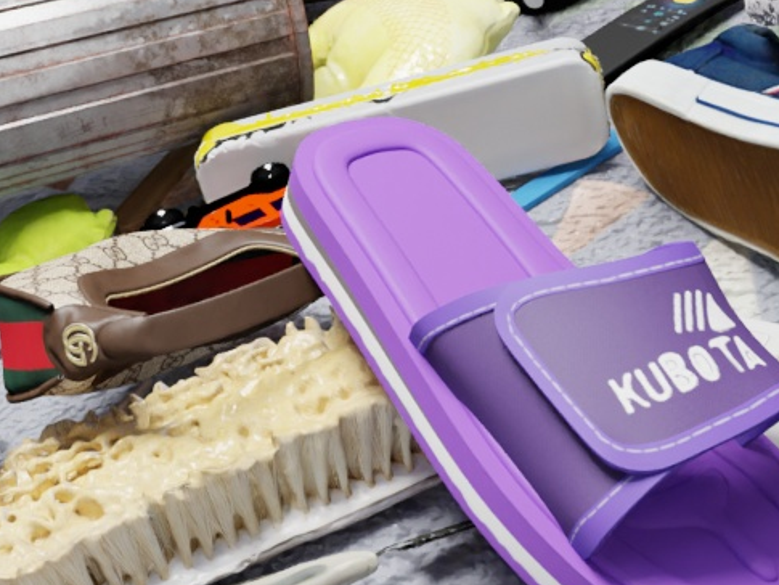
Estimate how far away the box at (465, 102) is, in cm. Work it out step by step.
Endpoints: (199, 189), (604, 89)
Physical size ≈ 21.3 cm
Size in the image = √((604 - 199)² + (189 - 89)²) = 417 px
Focal length ≈ 1470 px
Depth = focal length · physical size / size in the image = 1470 · 21.3 / 417 = 75.1 cm
